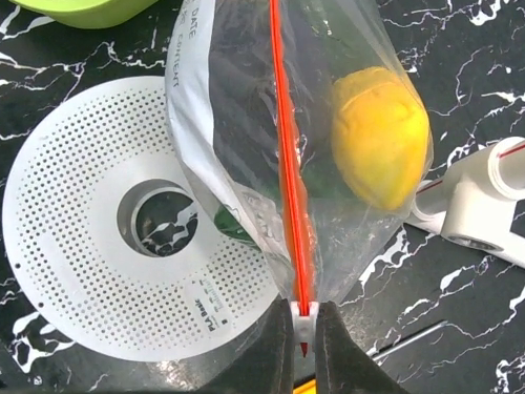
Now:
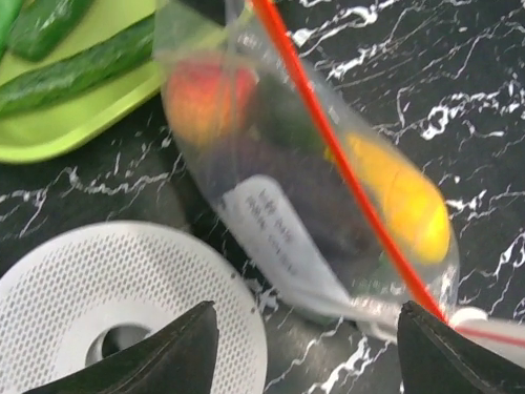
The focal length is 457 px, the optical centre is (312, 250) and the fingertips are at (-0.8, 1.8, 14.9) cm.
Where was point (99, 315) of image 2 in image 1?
[128, 170]
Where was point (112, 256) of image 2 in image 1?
[143, 111]
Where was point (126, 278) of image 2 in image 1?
[155, 134]
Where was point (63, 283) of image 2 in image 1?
[95, 134]
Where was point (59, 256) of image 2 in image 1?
[91, 108]
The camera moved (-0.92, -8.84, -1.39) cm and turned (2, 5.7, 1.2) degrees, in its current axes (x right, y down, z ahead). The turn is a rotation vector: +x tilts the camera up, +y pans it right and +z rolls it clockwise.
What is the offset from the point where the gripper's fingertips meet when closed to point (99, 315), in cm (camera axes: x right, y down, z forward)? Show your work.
In image 1: (128, 170)
Lens distortion: small
Without the rotation = (128, 170) rotated by (-2, -5.7, -1.2) degrees = (72, 188)
Shift in y = 188 - 315 = -127 px
Pixels from centre = 188 - 250 = -62 px
Depth = (focal length * move down - pixels from centre * move ahead) / shift = (457 * (-8.84) - (-62) * (-1.39)) / (-127) = (-4039.88 - 86.18) / (-127) = -4126.06 / (-127) = 32.5 cm
Right of the camera ~ -15.3 cm
Down from the camera ~ 4.7 cm
Offset = (right, down, depth) - fingertips = (-15.3, 4.7, 32.5) - (-0.8, 1.8, 14.9) = (-14.5, 2.9, 17.6) cm
Between the fingers? no
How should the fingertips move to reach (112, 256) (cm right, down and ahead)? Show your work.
In image 1: (143, 111)
Lens distortion: small
Without the rotation = (143, 111) rotated by (-2, -5.7, -1.2) degrees = (88, 127)
Shift in y = 127 - 256 = -129 px
Pixels from centre = 127 - 250 = -123 px
Depth = (focal length * move down - pixels from centre * move ahead) / shift = (457 * (-8.84) - (-123) * (-1.39)) / (-129) = (-4039.88 - 170.97) / (-129) = -4210.85 / (-129) = 32.6 cm
Right of the camera ~ -14.4 cm
Down from the camera ~ 0.5 cm
Offset = (right, down, depth) - fingertips = (-14.4, 0.5, 32.6) - (-0.8, 1.8, 14.9) = (-13.6, -1.3, 17.7) cm
Between the fingers? no
